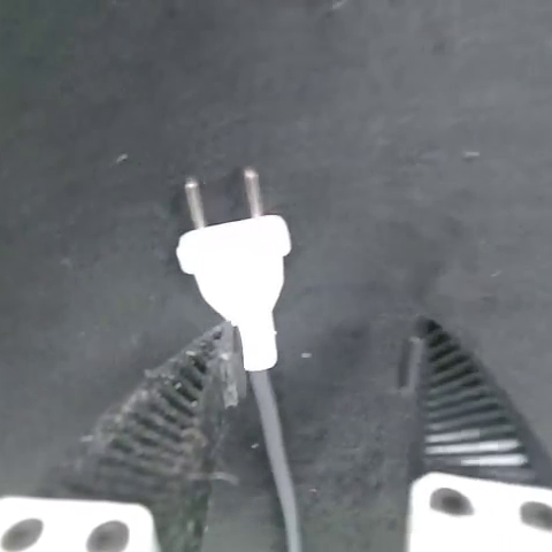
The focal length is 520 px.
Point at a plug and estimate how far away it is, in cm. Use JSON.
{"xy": [232, 258], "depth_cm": 11.4}
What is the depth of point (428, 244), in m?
0.137
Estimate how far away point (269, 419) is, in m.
0.148
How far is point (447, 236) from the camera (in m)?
0.137
